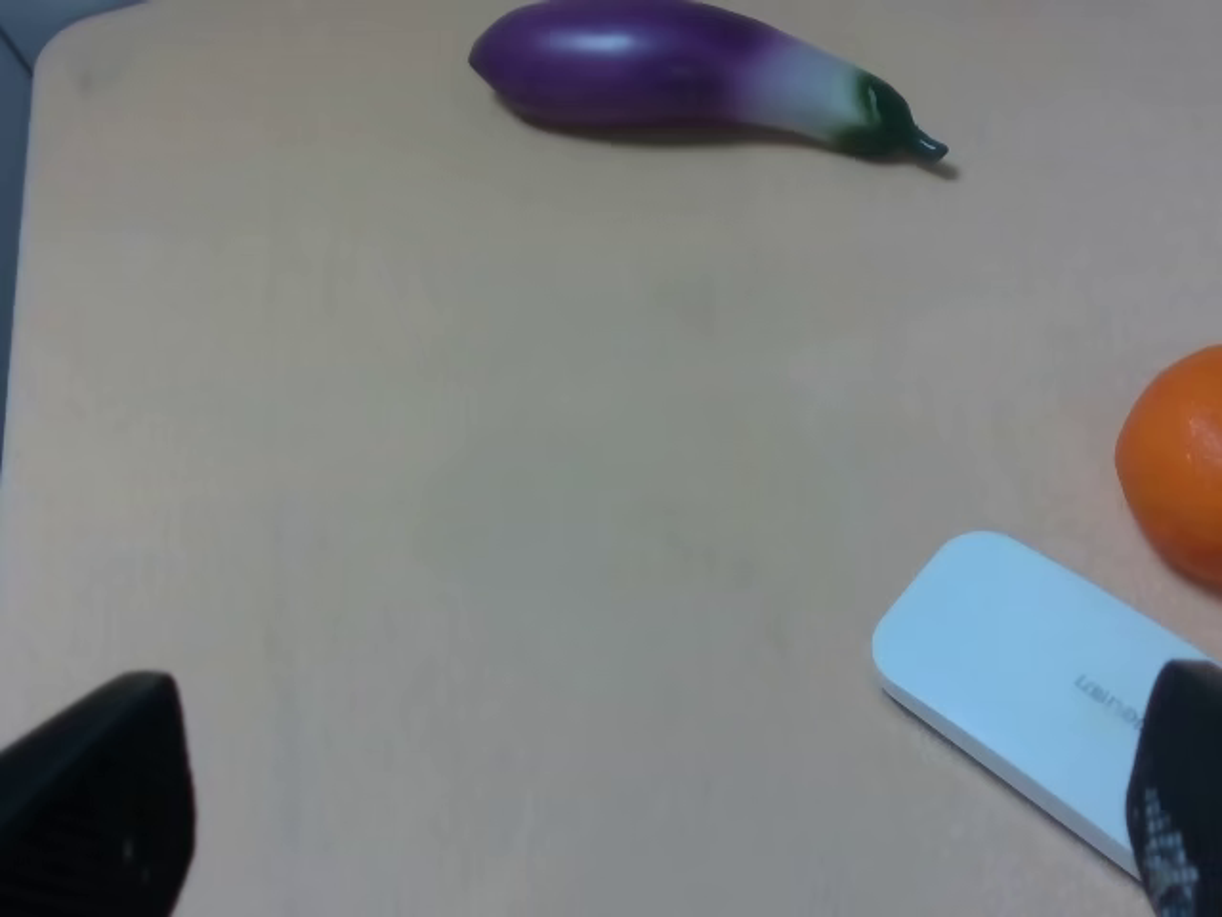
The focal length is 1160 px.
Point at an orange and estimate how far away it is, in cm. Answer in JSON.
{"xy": [1169, 447], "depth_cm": 34.5}
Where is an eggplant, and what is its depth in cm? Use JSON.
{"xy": [587, 62], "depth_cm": 48.5}
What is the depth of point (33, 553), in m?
0.438
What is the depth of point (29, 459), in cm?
46.7
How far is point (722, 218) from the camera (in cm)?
49.9
